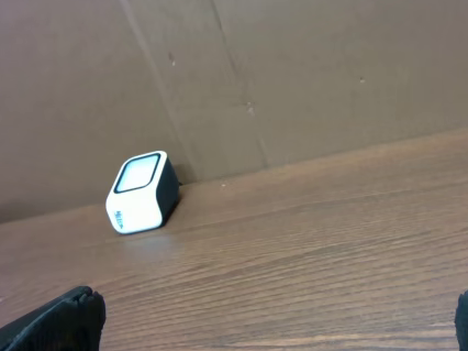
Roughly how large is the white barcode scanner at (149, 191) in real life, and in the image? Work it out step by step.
Real size ≈ 11.8 cm
Edge pixels: (106, 202), (178, 184)
Size in the image = √((178 - 106)² + (202 - 184)²) = 74 px
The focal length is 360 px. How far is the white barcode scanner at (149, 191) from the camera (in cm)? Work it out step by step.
Depth = focal length · real size / size in the image = 360 · 11.8 / 74 = 57.4 cm
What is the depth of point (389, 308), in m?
0.309
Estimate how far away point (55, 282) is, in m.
0.508
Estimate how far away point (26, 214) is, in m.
0.826
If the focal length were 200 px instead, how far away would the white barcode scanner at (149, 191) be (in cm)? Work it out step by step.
Depth = focal length · real size / size in the image = 200 · 11.8 / 74 = 31.9 cm
